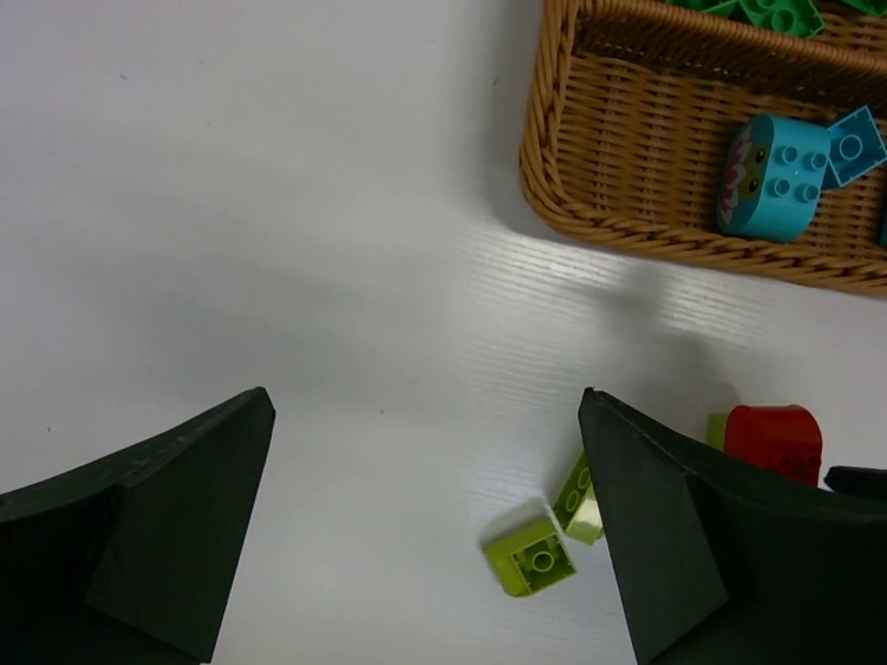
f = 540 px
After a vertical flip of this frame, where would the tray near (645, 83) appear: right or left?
right
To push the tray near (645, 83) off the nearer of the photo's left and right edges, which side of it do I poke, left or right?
left
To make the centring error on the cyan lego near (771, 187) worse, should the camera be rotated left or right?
left
